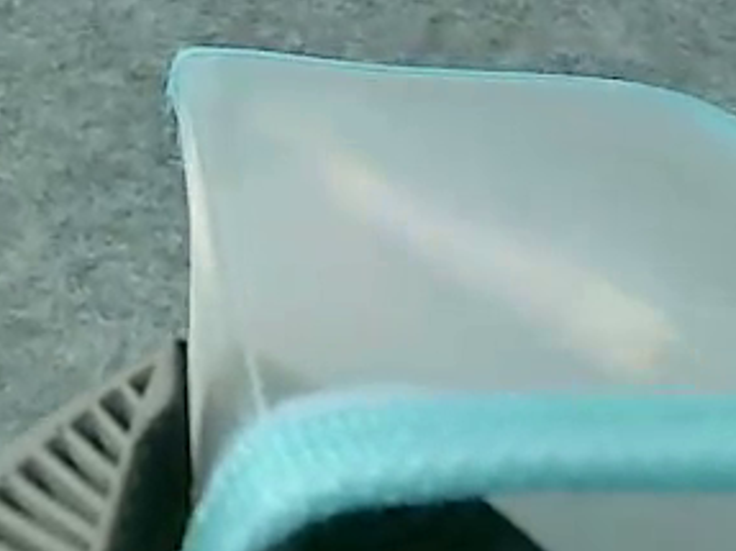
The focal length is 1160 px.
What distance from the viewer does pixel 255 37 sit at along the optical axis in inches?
11.04

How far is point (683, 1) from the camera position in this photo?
29.9 cm

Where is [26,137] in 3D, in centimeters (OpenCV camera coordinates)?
(-7.7, -3.1, 25.7)

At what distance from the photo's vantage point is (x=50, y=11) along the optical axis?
0.918 ft

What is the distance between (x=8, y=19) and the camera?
27.8 centimetres

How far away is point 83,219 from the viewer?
246 mm

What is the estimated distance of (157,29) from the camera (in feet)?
0.92

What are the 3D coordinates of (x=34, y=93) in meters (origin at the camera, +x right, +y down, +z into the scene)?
(-0.078, -0.042, 0.265)

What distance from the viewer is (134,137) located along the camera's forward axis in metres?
0.26

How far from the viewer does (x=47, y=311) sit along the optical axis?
234 millimetres
